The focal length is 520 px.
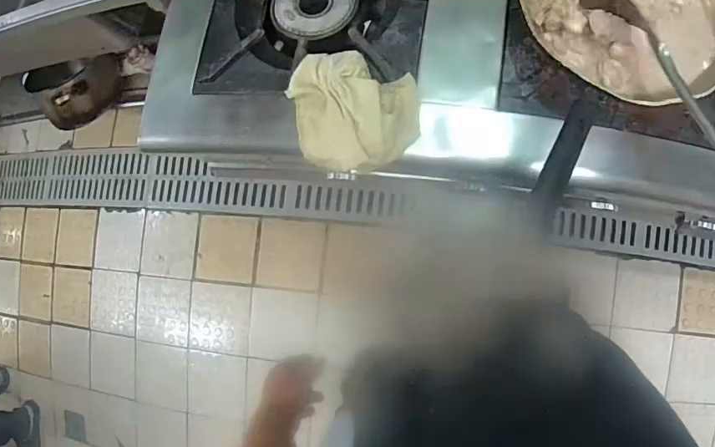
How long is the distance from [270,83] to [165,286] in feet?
3.384

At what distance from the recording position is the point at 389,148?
0.596 m

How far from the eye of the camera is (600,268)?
1.257m

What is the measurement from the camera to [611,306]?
1.241 m

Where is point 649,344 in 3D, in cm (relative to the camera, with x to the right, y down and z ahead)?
(78.4, 31.1, 119.9)

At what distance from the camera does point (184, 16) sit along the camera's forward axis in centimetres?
67.5

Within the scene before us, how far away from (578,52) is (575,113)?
0.094m

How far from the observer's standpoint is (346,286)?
1387 millimetres

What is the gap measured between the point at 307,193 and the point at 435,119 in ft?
1.368

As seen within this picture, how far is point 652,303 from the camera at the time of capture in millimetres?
1223

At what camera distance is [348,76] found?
604 mm

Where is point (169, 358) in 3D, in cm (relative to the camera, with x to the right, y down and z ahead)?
(-60.2, 39.2, 149.6)

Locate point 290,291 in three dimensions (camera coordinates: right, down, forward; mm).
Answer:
(-189, 187, 1437)

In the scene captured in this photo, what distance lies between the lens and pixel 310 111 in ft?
2.049

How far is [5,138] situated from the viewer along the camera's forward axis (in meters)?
1.579
